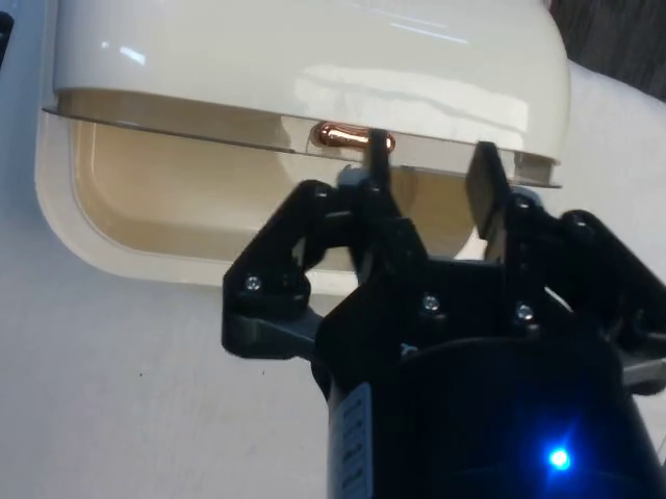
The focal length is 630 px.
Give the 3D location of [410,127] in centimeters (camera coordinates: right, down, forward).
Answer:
(4.2, -7.4, 35.1)

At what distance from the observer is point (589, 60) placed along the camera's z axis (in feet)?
5.102

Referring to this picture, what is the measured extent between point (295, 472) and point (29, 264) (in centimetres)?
33.4

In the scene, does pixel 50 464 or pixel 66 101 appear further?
pixel 50 464

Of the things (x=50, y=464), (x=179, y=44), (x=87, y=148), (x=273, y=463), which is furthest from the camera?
(x=273, y=463)

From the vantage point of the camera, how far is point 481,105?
367mm

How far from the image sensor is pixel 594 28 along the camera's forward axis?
5.065 feet

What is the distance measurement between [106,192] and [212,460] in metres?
0.285

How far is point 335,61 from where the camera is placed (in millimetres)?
337

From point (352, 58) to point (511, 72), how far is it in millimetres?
100

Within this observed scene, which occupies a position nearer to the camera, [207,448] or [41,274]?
[41,274]

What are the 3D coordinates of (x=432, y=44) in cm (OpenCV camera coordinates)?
(5.5, -12.2, 35.7)

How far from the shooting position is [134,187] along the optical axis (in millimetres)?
573

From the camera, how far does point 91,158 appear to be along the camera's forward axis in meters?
0.559

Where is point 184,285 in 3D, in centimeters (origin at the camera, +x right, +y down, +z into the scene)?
(-14.4, 2.4, 60.8)

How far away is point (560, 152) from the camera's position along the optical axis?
0.398 m

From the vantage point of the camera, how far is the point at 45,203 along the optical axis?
0.426m

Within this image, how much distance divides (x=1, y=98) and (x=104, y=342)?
0.763ft

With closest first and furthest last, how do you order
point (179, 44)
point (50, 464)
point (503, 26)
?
point (179, 44) → point (503, 26) → point (50, 464)

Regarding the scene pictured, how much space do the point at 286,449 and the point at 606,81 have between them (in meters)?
0.515

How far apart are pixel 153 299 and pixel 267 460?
20.6 centimetres

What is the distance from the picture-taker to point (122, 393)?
0.611 meters
